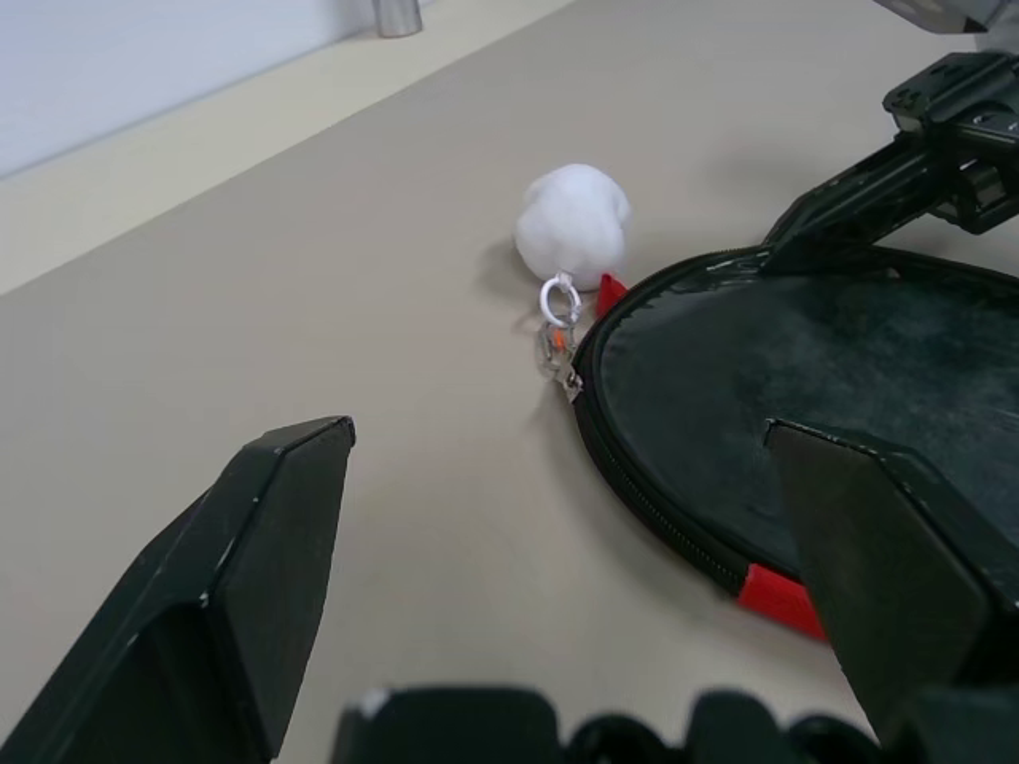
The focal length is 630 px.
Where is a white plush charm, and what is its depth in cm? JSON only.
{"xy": [570, 226], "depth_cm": 26.6}
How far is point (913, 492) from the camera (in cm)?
7.0
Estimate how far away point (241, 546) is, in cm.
6.3
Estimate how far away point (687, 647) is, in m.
0.159
